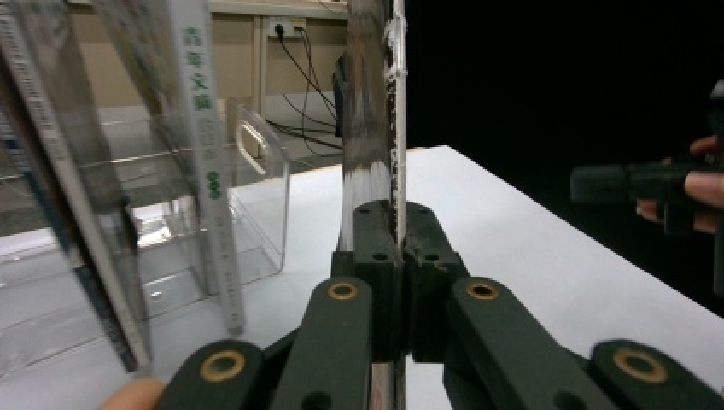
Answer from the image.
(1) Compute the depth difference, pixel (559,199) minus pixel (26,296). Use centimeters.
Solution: Roughly 88.1 centimeters.
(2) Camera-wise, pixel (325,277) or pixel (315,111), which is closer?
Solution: Pixel (325,277).
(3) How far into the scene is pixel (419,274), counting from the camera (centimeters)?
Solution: Roughly 7.8 centimeters.
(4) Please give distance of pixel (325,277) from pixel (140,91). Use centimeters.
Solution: Roughly 25.5 centimeters.
